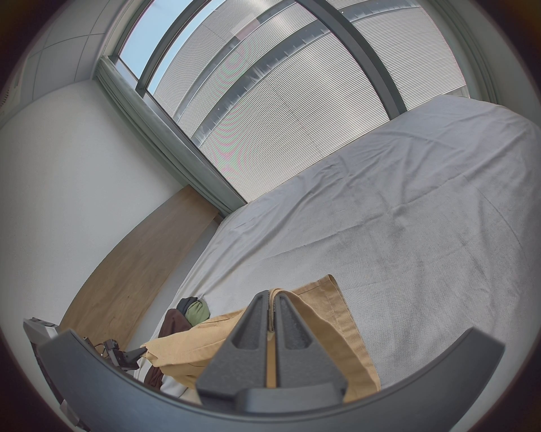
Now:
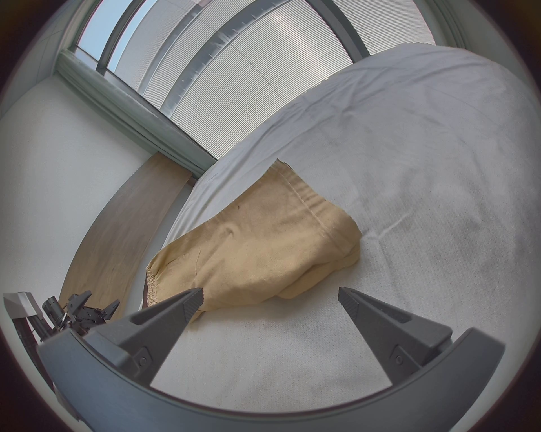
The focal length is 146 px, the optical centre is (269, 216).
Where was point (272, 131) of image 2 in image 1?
[310, 199]
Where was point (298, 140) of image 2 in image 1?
[342, 237]
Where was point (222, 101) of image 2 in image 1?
[257, 147]
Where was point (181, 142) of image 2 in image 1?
[212, 180]
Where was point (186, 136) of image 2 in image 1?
[219, 174]
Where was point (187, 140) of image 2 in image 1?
[219, 179]
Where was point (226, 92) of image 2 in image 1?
[262, 139]
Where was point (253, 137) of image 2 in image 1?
[286, 194]
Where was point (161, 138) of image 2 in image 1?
[193, 174]
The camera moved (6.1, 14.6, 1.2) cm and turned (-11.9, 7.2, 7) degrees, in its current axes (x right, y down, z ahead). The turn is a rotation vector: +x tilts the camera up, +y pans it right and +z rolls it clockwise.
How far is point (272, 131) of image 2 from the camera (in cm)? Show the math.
Match in image 1: (310, 199)
Lens distortion: too large to triangulate
Depth ≈ 53.5 cm
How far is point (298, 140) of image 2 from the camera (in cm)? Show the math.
Match in image 1: (342, 237)
Lens distortion: too large to triangulate
Depth ≈ 33.0 cm
